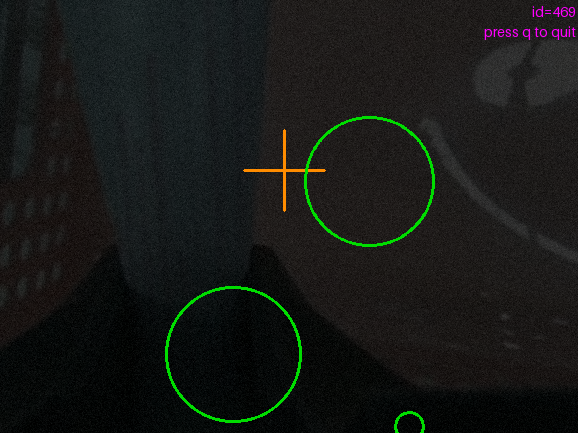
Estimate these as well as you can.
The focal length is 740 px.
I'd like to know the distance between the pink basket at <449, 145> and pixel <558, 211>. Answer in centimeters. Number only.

5.1

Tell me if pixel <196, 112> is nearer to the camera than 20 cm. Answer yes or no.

Yes

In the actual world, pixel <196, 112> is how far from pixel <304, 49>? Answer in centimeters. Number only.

20.3

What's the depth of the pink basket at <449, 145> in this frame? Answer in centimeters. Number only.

30.5

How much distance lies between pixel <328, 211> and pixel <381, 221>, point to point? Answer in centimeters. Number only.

2.2

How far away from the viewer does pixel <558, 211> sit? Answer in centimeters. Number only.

30.7

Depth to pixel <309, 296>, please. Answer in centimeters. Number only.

31.5

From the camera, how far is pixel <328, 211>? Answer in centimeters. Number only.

31.0

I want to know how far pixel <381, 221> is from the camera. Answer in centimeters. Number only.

31.0

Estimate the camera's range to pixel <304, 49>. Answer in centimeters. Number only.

30.3

